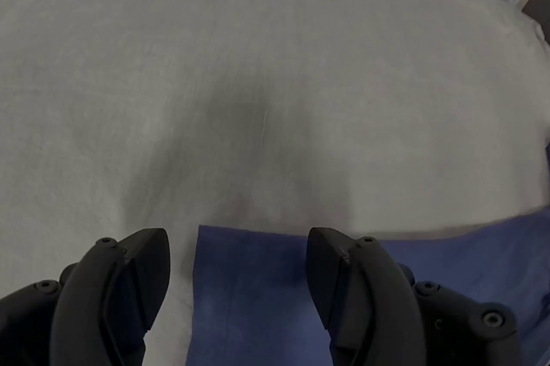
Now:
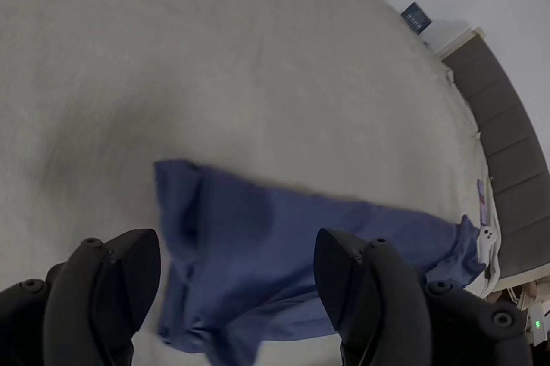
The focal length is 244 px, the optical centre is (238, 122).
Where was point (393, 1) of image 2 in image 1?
out of view
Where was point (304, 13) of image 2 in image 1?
[360, 57]
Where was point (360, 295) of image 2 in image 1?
on the gripper
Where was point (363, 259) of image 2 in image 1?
on the gripper
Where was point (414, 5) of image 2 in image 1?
out of view
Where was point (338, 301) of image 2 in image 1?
on the gripper
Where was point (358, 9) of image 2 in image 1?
out of view
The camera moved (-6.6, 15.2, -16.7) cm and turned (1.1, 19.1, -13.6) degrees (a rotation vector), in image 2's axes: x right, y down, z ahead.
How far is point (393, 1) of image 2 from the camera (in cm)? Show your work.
In image 1: out of view, so can't triangulate
Estimated depth ≈ 94.0 cm
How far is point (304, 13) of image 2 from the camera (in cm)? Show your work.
In image 1: (360, 57)
Lens distortion: too large to triangulate
Estimated depth ≈ 38.1 cm
